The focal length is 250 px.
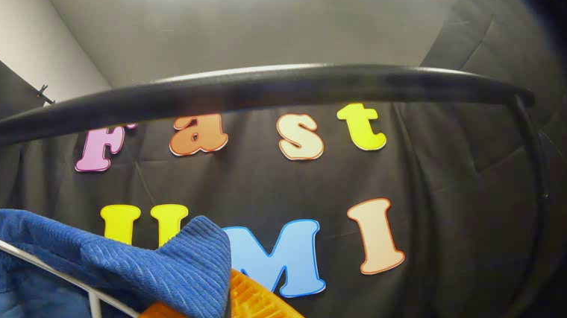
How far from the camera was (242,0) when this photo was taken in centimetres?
143.6

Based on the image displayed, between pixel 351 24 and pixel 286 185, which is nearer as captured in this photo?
pixel 286 185

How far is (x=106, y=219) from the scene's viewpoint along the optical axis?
2.010 feet

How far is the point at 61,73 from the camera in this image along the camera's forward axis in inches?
46.13

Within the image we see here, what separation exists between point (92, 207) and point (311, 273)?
0.78m

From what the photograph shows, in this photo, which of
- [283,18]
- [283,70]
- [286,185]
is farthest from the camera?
[283,18]

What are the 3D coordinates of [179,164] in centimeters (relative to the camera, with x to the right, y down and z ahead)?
(-35.7, 2.2, 77.2)

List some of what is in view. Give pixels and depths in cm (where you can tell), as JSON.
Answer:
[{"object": "jacket", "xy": [157, 267]}, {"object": "rail", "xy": [259, 91], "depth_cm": 7.2}]

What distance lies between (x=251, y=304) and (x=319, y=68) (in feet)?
0.37

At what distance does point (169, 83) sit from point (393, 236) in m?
0.87

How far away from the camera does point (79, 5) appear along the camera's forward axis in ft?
3.22

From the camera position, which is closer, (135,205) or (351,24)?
(135,205)

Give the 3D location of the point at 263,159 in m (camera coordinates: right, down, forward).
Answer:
(-0.069, 0.000, 0.840)

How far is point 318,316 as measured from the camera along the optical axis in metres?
0.59

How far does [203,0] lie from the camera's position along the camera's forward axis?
136.5cm

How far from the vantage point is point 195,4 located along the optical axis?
1.39 meters

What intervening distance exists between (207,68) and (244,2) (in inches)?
33.95

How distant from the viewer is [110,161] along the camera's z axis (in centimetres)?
71.9
